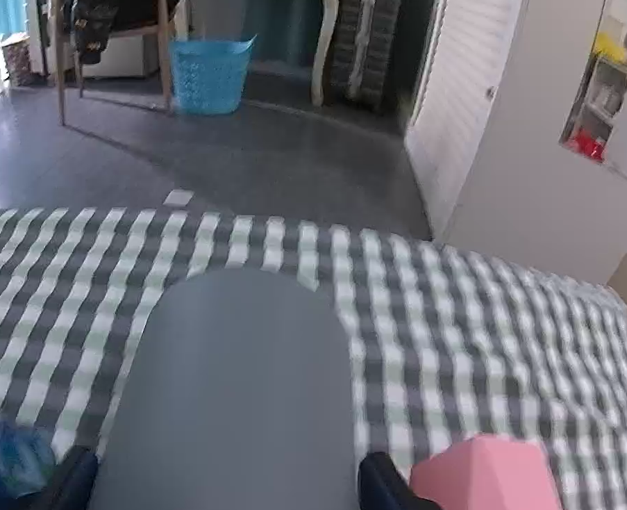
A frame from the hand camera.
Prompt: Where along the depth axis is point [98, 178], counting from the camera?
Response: Its depth is about 124.7 cm.

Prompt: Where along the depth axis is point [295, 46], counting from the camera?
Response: Its depth is about 222.2 cm.

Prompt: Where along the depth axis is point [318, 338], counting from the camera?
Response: Its depth is about 11.5 cm.

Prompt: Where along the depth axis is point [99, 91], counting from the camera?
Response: Its depth is about 190.7 cm.

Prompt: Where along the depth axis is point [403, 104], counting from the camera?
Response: Its depth is about 203.1 cm.

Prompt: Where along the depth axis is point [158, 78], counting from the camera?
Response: Its depth is about 207.6 cm.

